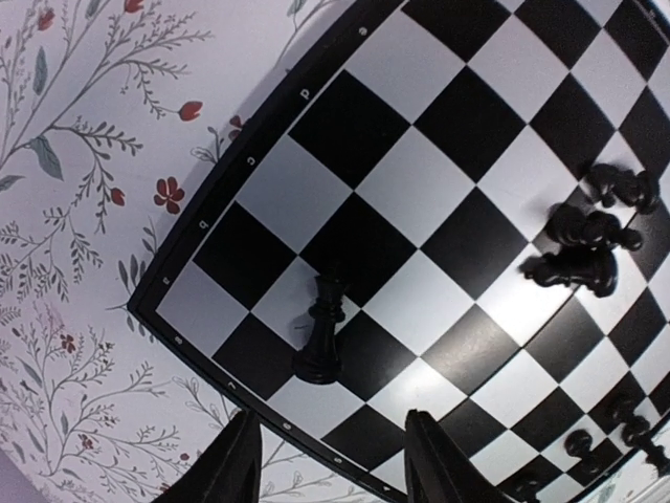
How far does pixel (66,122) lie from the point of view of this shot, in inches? 5.8 inches
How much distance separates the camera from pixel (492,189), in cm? 12.0 centimeters
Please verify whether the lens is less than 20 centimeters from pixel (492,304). yep
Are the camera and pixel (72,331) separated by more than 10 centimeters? yep
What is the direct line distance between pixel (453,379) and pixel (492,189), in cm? 7.9 centimeters
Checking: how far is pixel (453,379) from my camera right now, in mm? 137 millimeters
